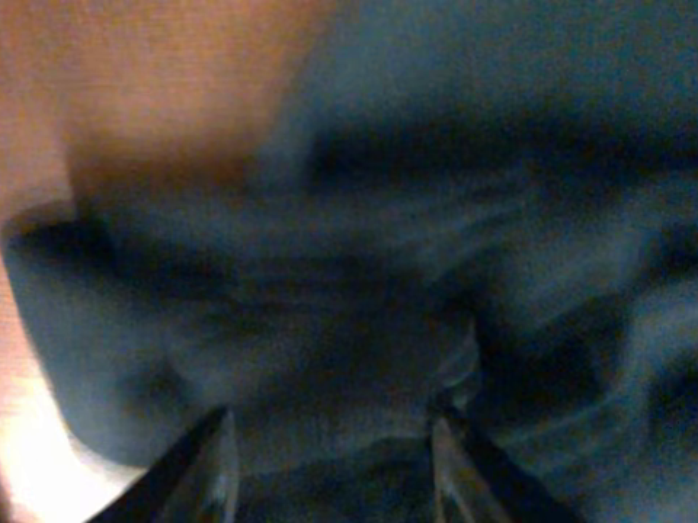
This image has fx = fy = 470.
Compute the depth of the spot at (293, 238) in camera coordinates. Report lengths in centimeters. approx. 12.5 cm
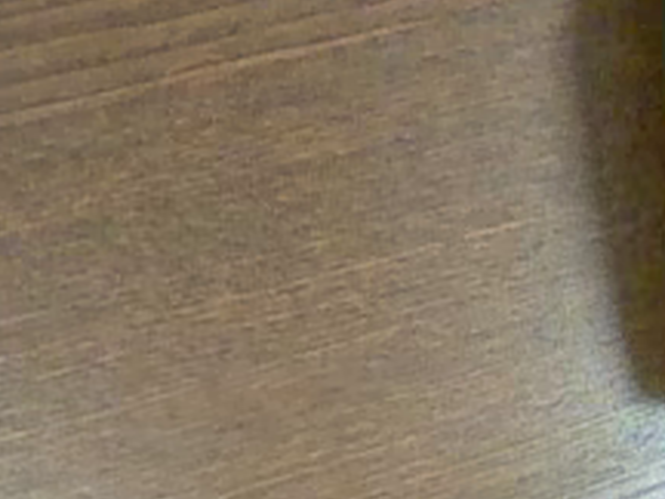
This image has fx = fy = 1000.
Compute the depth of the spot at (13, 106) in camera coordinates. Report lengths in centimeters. approx. 23.2 cm
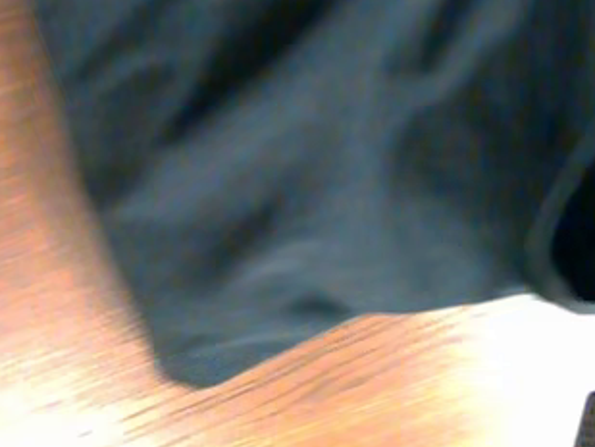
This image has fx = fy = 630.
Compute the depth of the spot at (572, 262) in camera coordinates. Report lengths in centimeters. approx. 24.9 cm
